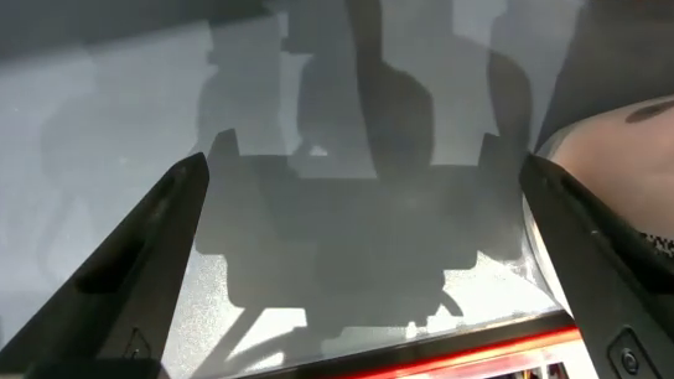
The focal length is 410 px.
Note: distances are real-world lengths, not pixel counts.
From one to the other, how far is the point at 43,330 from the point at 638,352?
0.108 m

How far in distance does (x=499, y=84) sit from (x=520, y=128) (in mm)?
18

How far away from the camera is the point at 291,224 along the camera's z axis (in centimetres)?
15.5

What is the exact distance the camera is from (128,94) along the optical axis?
155 mm

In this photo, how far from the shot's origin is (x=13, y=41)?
0.510ft

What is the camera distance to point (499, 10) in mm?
156

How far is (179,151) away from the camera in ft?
0.508

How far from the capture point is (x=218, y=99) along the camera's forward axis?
15.5 cm

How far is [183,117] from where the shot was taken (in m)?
0.155

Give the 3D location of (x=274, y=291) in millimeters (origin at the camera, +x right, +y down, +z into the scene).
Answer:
(-23, 39, 154)

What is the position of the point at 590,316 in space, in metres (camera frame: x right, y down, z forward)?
(0.059, 0.029, 0.094)

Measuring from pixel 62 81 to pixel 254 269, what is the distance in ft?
0.337

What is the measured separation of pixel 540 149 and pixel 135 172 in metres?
0.154

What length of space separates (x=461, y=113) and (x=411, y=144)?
0.074 ft

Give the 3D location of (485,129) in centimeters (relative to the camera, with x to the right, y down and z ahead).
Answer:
(5.7, -2.3, 15.6)

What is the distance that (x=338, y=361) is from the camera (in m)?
0.157

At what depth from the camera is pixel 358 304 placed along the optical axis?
15.4 centimetres

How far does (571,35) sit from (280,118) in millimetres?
116
